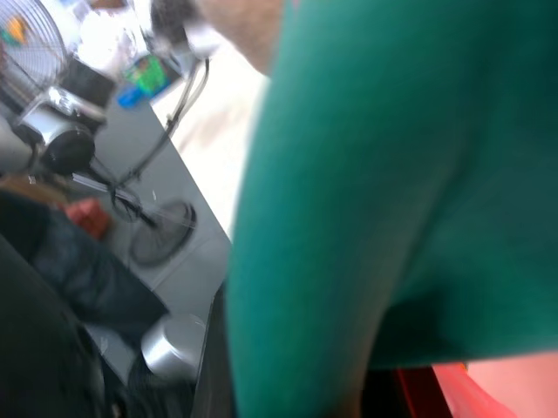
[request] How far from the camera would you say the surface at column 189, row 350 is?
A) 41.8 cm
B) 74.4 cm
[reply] A)
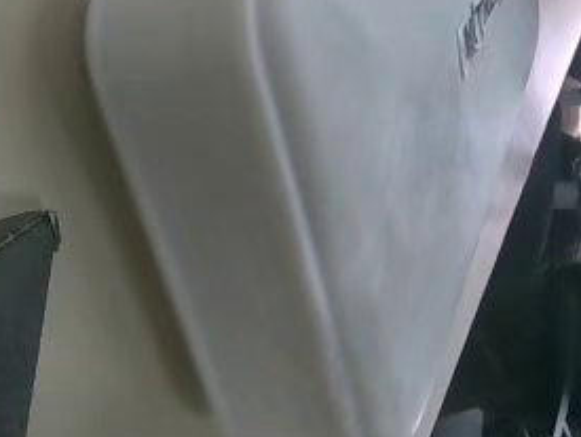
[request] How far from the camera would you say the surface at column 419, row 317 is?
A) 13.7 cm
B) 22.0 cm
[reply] A)
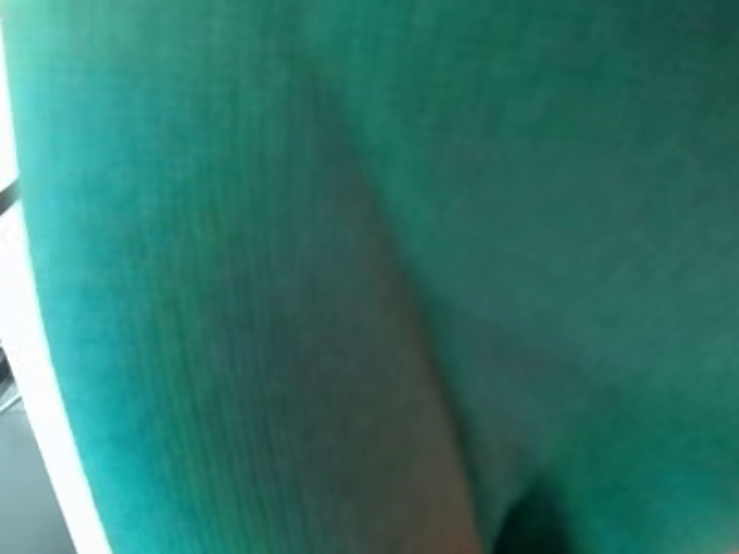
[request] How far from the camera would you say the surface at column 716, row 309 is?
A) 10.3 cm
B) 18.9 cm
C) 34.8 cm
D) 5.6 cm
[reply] D)
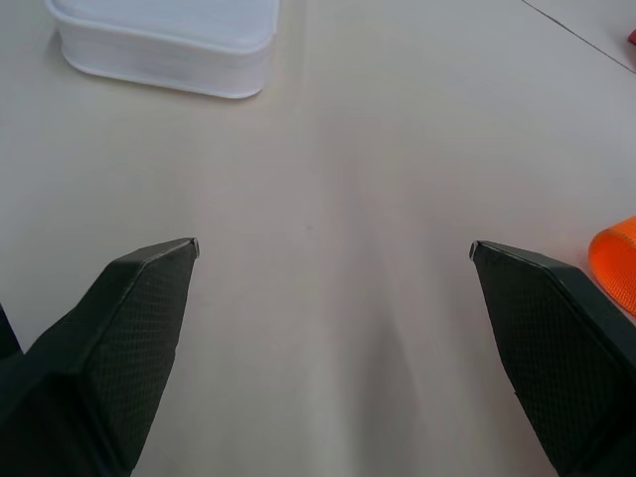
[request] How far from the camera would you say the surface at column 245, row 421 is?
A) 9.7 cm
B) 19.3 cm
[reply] A)
